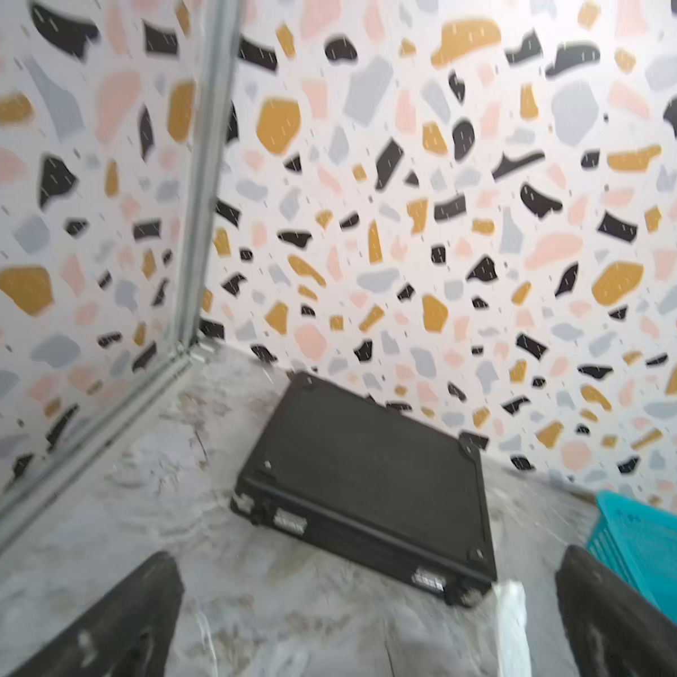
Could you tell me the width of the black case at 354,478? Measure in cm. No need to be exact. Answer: ~19 cm.
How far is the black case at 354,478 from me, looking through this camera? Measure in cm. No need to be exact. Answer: ~42 cm.
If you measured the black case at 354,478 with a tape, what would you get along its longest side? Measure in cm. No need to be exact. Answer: ~28 cm.
